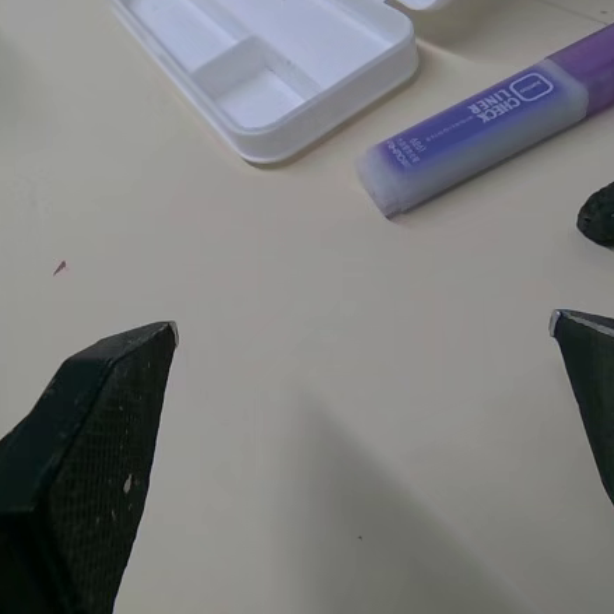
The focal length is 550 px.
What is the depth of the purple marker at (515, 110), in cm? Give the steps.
Actual size ≈ 2.4 cm
Edges: (501, 82), (533, 145)
Apparent size = √((533 - 501)² + (145 - 82)²) = 71 px
Depth = focal length × actual size / apparent size = 550 × 2.4 / 71 = 18.6 cm
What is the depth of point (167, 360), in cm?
9.8
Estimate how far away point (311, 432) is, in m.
0.159
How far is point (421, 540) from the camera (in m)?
0.133
